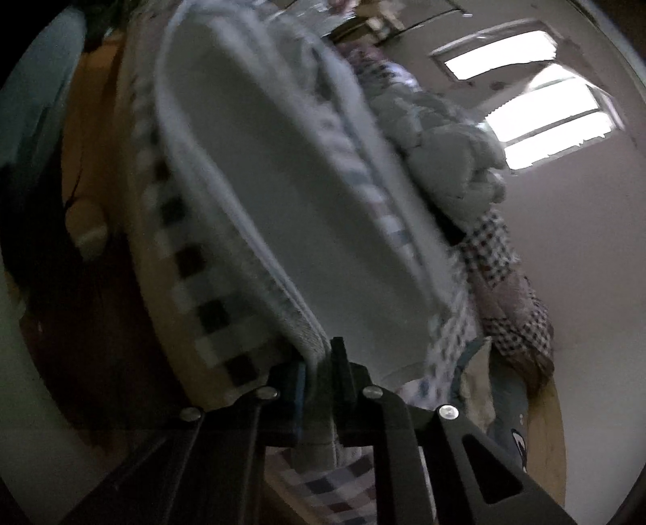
**Question:** Please identify which of point (508, 239) and point (514, 189) is nearest the camera.
**Answer:** Closer: point (508, 239)

**Question:** Of point (526, 267) and point (518, 342), which is a longer way from the camera?
**Answer:** My answer is point (526, 267).

**Question:** How far would I have to move to get from point (468, 367) to point (526, 267) in a straight line, in m?
**Answer:** Close to 1.116m.

